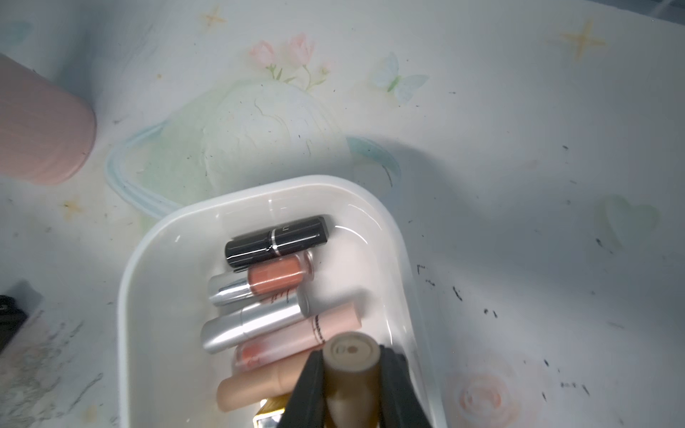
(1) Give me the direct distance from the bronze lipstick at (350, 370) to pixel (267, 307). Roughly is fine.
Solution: 11 cm
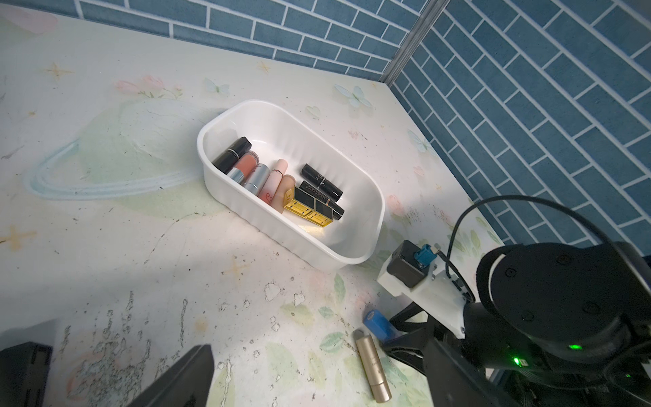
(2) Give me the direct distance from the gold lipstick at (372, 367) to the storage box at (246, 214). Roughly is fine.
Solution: 23 cm
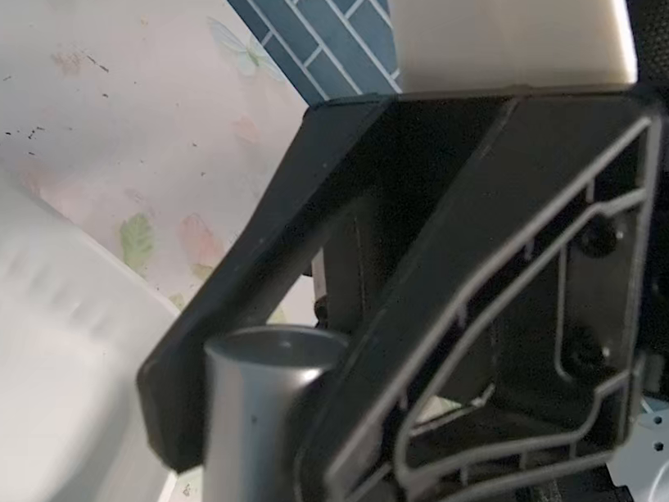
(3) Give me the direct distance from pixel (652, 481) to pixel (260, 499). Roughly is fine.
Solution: 44 cm
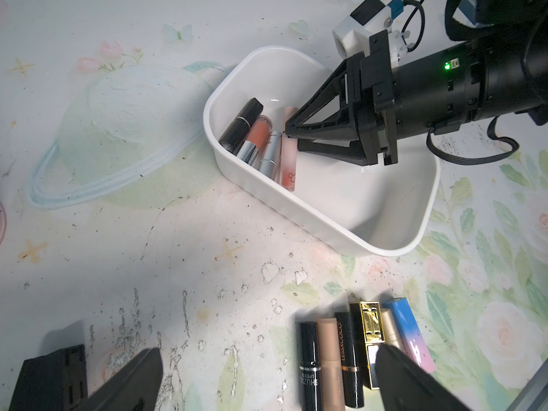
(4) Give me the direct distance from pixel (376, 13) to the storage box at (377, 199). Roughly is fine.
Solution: 18 cm
